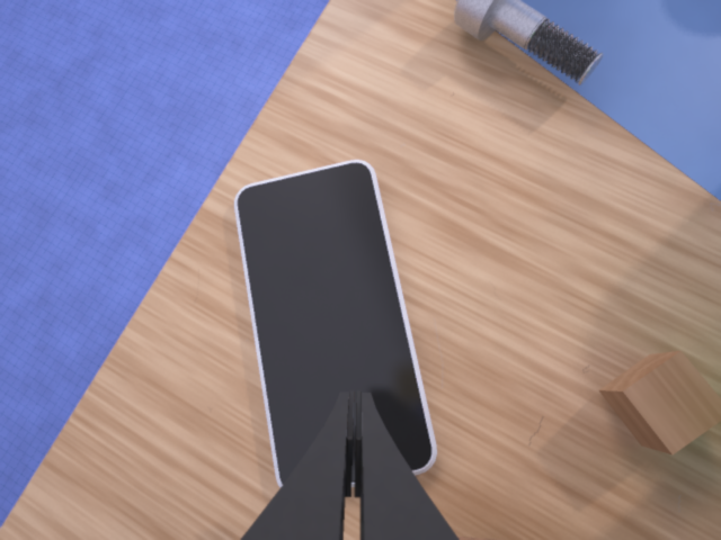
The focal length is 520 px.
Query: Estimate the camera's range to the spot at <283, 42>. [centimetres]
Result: 112.1
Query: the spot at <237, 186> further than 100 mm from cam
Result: yes
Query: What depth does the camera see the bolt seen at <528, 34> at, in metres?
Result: 0.232
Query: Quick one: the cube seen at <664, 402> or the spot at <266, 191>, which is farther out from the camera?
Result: spot at <266, 191>
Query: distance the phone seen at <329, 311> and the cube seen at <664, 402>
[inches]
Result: 5.3
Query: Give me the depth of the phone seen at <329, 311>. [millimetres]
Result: 228
